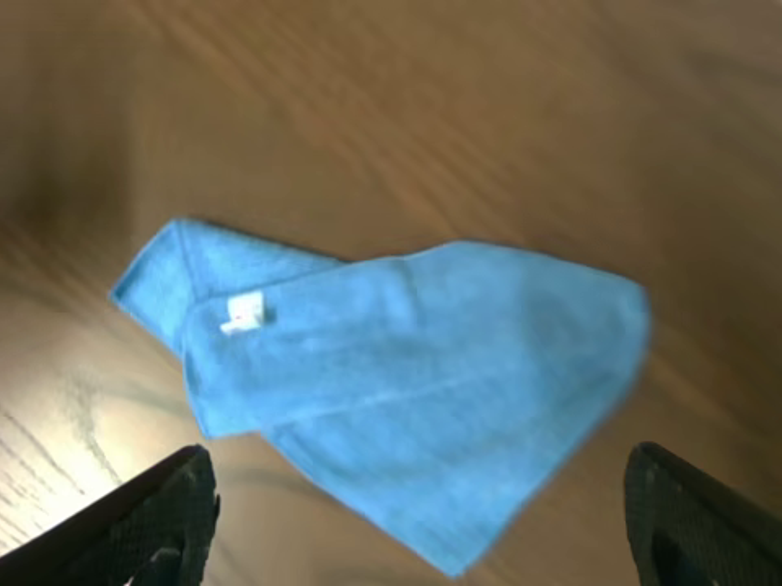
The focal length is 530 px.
How far across, left or right, is the blue cloth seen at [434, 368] from the jaws? Answer: Right 0.5 inches
does the gripper need to shift right to line up with the white label seen at [245, 303]
Reply YES or NO. Answer: NO
depth of the white label seen at [245, 303] Answer: 13.6 inches
Determine if the end effector, advanced 14 inches along its pointing direction, would still be short of the blue cloth. Reply YES or NO. Answer: NO
